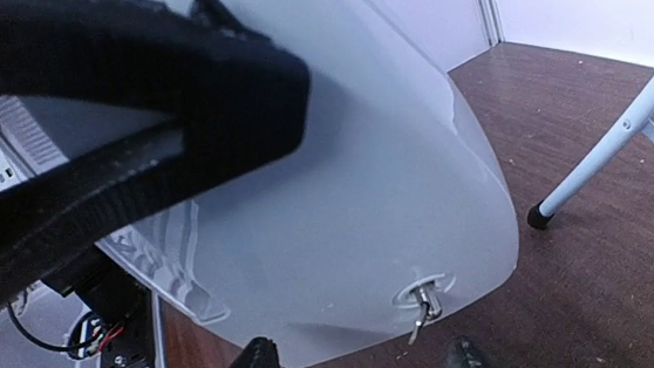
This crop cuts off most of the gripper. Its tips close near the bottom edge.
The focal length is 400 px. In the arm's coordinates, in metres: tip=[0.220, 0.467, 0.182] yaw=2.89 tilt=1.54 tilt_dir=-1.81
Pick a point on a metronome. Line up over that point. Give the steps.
Metronome: at (360, 169)
Going straight down, the gripper lands at: (360, 355)
Gap right in the image ≈ 0.019 m
Gap up in the image ≈ 0.003 m
Image right, in the arm's axes = (cos(yaw), sin(yaw)) = (cos(2.89), sin(2.89)) = (-0.969, 0.249)
Image up, in the arm's axes = (-sin(yaw), cos(yaw)) = (-0.249, -0.969)
Move = gap right * image right + gap up * image up = 0.019 * (-0.969, 0.249) + 0.003 * (-0.249, -0.969) = (-0.019, 0.002) m
New position = tip + move = (0.220, 0.467) + (-0.019, 0.002) = (0.201, 0.469) m
Length of the move = sqrt((-0.019)^2 + 0.002^2) = 0.019 m
Lined up already (within 0.02 m)? 0.019 < 0.02, so yes
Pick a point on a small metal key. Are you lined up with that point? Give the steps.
Small metal key: at (424, 307)
Going straight down, the gripper lands at: (360, 355)
Gap right in the image ≈ 0.017 m
Gap up in the image ≈ 0.022 m
Image right, in the arm's axes = (cos(yaw), sin(yaw)) = (cos(2.89), sin(2.89)) = (-0.969, 0.249)
Image up, in the arm's axes = (-sin(yaw), cos(yaw)) = (-0.249, -0.969)
Move = gap right * image right + gap up * image up = 0.017 * (-0.969, 0.249) + 0.022 * (-0.249, -0.969) = (-0.022, -0.017) m
New position = tip + move = (0.220, 0.467) + (-0.022, -0.017) = (0.198, 0.450) m
Length of the move = sqrt((-0.022)^2 + (-0.017)^2) = 0.028 m
Lined up (within 0.02 m)? 0.028 >= 0.02, so no
